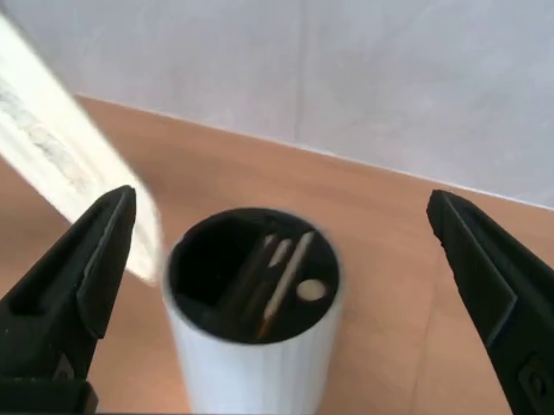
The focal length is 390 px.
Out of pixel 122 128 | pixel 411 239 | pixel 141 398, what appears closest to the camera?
pixel 141 398

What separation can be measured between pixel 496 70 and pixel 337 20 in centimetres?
25.6

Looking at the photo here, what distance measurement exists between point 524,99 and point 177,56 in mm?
647

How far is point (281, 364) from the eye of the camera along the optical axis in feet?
0.916

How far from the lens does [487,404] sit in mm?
442

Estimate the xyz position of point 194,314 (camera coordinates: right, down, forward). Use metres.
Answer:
(-0.061, 0.078, 0.284)

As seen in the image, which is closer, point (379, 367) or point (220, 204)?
point (379, 367)

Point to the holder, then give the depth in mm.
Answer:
(252, 311), 286 mm

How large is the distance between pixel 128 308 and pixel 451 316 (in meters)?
0.436

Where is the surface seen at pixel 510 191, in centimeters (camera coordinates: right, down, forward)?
(41.5, -2.9, 71.7)

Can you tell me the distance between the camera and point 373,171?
0.752 m

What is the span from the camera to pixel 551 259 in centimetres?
59.7

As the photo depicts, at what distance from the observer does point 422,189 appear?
0.713 metres

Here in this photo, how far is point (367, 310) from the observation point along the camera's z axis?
1.748 feet

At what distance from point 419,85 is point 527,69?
14.8 centimetres

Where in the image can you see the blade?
(31, 127)

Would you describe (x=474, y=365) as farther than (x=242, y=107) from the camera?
No

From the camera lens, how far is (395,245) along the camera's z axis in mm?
623

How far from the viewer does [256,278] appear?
307mm
